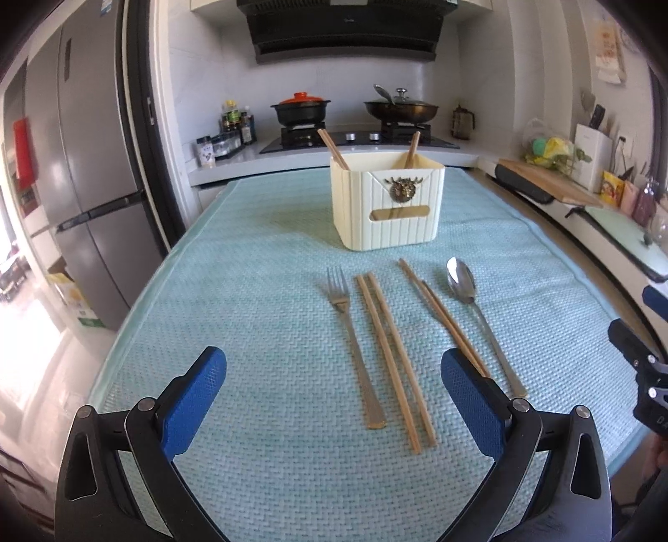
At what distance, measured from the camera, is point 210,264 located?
1.262ft

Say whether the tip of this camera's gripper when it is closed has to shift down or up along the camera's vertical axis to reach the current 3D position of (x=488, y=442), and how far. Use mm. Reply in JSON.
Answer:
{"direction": "down", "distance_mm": 19}

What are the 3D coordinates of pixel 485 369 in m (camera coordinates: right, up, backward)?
(0.147, -0.089, -0.204)

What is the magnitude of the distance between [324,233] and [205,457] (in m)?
0.370

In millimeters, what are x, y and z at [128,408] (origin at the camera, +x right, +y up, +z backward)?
(-214, -140, -181)

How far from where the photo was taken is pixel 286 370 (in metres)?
0.232

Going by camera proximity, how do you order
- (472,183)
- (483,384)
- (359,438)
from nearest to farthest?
(483,384)
(359,438)
(472,183)

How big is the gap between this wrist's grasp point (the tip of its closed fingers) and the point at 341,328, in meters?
0.141

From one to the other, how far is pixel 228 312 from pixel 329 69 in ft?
4.157

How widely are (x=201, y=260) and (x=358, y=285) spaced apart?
0.867 ft

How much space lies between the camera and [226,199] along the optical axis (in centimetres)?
62.9

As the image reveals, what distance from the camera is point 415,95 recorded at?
3.444 feet

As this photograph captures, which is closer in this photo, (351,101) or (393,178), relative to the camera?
(393,178)

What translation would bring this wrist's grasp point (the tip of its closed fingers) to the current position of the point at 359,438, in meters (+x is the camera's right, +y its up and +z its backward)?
(0.022, -0.093, -0.043)

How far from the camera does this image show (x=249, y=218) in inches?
20.05

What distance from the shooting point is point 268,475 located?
14.9 cm

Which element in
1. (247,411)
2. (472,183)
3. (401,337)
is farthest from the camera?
(472,183)

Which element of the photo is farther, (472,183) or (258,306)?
(472,183)

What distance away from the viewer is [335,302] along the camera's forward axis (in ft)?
0.985

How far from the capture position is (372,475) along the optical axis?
0.147 metres

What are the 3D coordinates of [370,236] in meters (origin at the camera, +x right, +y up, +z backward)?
(0.056, 0.057, -0.367)

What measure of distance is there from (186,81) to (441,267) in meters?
1.004

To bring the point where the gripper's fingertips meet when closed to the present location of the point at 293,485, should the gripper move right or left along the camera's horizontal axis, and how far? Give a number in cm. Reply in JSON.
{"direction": "left", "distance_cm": 2.8}

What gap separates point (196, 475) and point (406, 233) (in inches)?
15.56

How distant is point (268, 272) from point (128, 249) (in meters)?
0.895

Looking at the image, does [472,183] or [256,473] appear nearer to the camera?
[256,473]

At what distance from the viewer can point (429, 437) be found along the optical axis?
164mm
